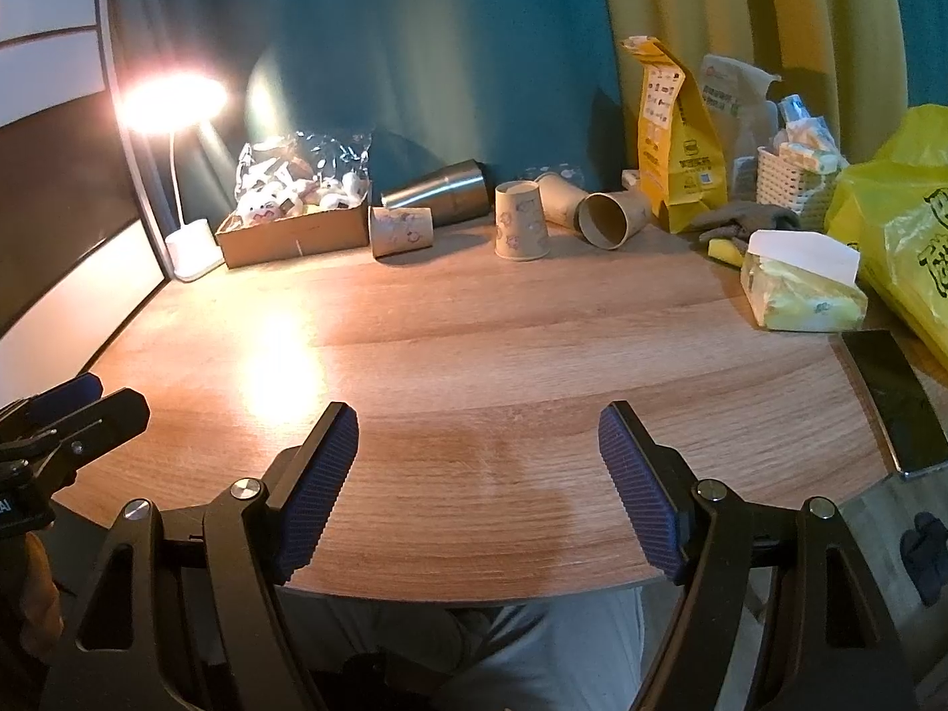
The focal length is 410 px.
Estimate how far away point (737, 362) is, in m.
0.299
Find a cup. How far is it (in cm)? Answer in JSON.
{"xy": [519, 210], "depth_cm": 48.0}
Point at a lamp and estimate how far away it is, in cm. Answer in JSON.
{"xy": [166, 104], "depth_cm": 47.6}
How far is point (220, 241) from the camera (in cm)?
57.1
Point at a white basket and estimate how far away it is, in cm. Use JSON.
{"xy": [805, 192], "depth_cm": 37.1}
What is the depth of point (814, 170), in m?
0.333
